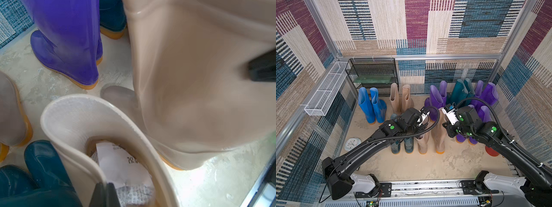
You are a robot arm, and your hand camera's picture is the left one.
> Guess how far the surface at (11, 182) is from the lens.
23.8 cm.
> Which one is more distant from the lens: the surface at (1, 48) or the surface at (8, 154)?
The surface at (1, 48).
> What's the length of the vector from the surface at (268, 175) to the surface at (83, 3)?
48.1 cm.
